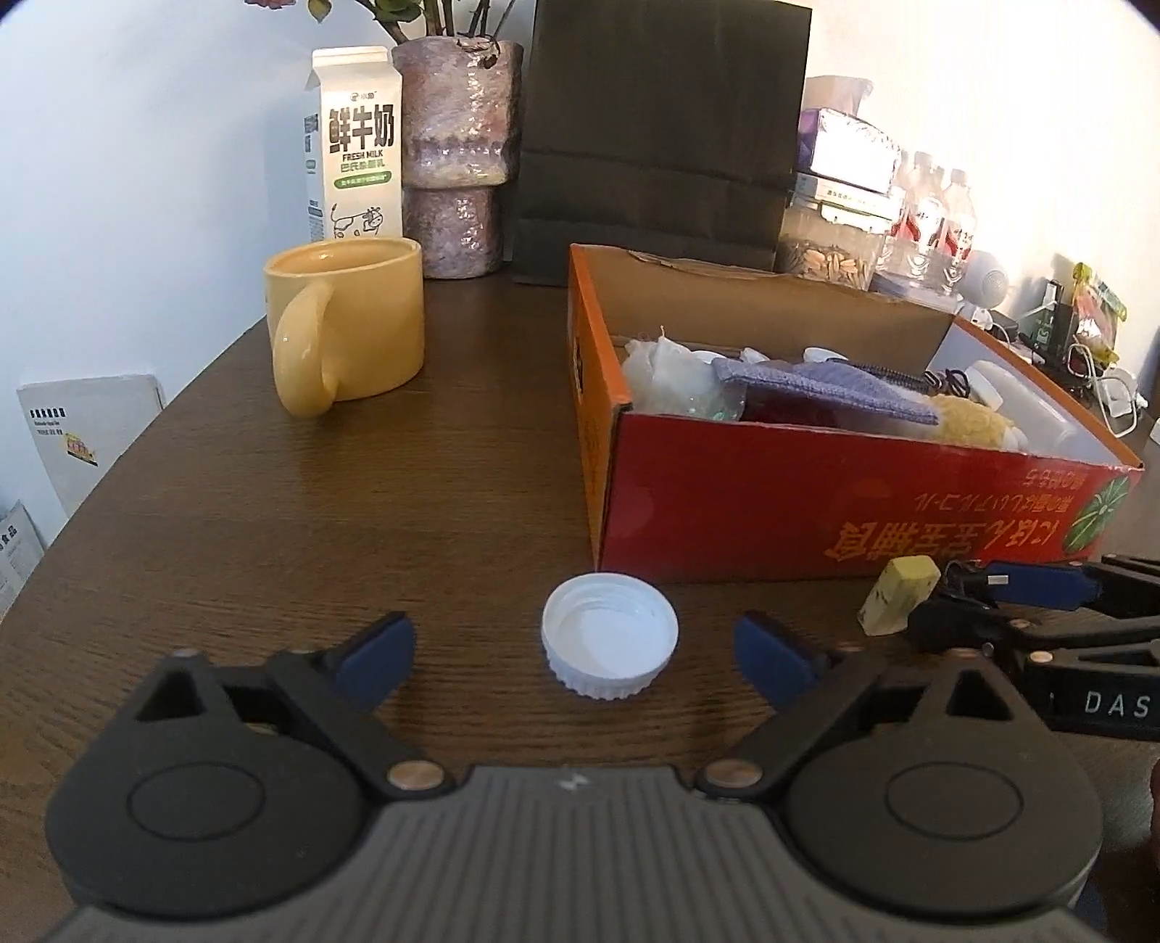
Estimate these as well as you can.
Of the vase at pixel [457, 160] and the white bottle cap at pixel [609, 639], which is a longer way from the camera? vase
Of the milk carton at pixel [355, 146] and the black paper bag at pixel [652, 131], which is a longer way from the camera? black paper bag
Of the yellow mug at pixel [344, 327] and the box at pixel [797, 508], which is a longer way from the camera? yellow mug
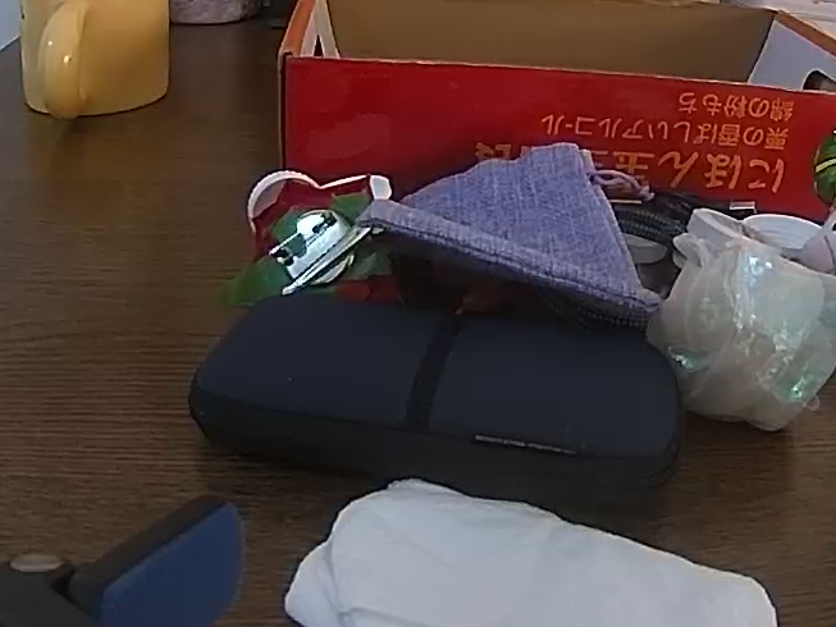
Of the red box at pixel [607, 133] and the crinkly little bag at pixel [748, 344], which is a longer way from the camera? red box
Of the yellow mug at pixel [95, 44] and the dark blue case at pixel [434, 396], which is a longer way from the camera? yellow mug
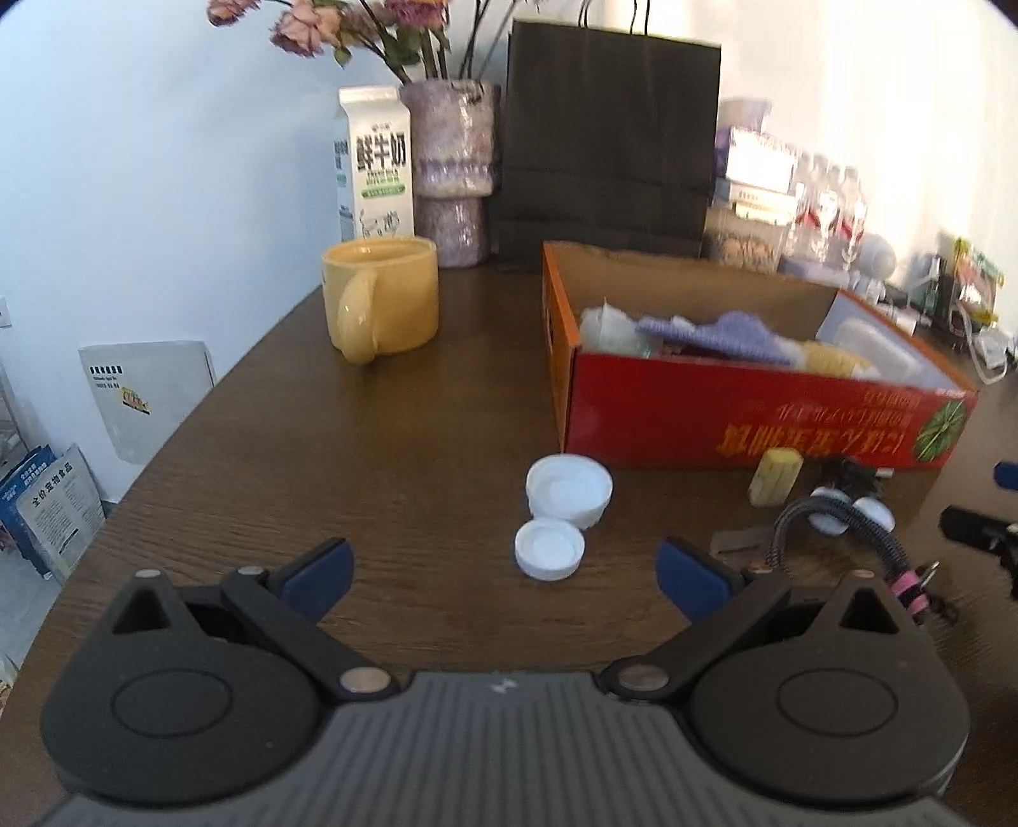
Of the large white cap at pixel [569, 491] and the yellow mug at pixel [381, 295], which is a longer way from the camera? yellow mug
